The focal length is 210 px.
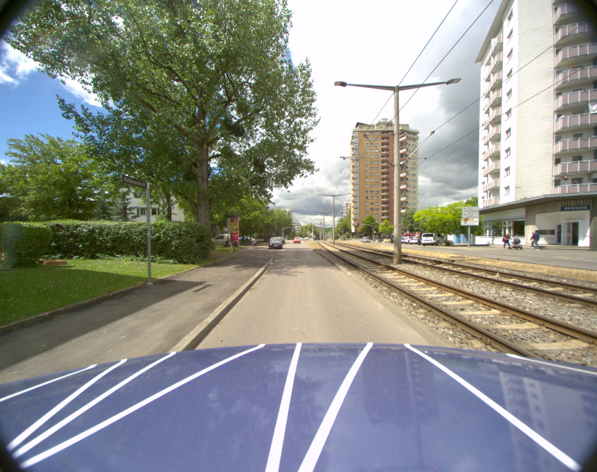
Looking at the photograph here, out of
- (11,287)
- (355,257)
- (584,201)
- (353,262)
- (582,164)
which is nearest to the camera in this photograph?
(11,287)

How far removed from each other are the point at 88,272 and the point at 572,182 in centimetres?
4709

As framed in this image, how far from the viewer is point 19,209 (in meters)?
21.2

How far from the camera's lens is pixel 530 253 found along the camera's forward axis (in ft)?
59.6

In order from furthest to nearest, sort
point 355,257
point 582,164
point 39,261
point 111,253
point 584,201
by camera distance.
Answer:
point 582,164 → point 584,201 → point 355,257 → point 111,253 → point 39,261

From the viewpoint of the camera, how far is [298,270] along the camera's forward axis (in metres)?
10.3

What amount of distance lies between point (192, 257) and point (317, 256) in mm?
9855

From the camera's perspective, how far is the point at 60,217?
69.3ft

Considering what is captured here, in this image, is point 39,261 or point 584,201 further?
point 584,201

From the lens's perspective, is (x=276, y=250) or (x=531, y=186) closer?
(x=276, y=250)

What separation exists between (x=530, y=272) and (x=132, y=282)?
15012 mm

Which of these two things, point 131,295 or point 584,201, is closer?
point 131,295

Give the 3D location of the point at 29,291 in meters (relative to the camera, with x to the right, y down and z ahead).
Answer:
(-6.53, 1.29, 5.06)

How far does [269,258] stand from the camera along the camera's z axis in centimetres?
1513

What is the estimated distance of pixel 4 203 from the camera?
20.2 m

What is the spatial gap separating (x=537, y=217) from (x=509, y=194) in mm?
12250

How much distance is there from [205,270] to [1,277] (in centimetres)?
556

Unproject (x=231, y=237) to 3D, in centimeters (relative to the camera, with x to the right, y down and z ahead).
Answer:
(-855, -14, 2641)

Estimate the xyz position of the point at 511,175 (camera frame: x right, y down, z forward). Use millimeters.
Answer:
(29936, -8849, 29567)

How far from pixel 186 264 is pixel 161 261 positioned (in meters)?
1.07

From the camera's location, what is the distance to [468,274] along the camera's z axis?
9.45 meters

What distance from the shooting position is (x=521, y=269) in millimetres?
9459

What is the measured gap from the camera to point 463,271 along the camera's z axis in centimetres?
1003
